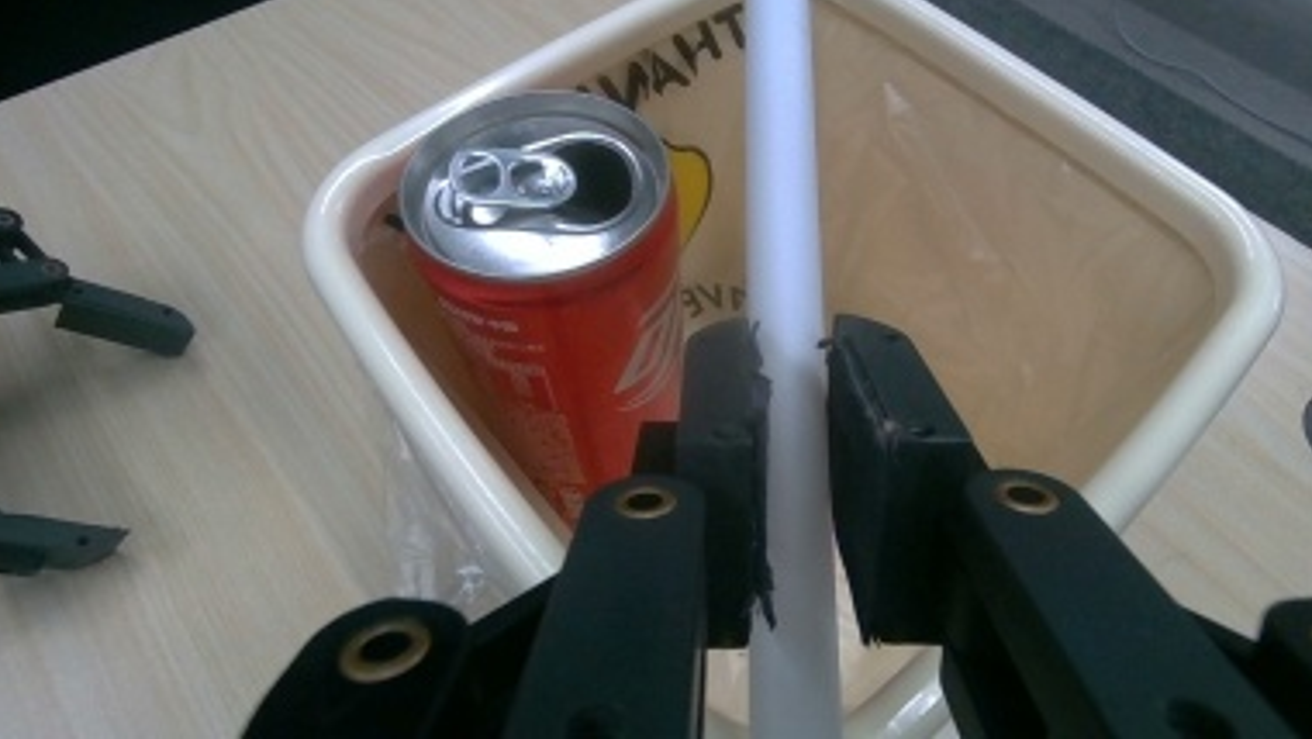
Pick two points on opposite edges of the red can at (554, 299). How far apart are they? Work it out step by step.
Physical size ≈ 5.3 cm
Endpoints: (461, 346), (686, 234)
Apparent size = √((686 - 461)² + (346 - 234)²) = 251 px
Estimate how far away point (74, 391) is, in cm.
28.9
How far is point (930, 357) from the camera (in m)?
0.257
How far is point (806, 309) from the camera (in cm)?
10.2
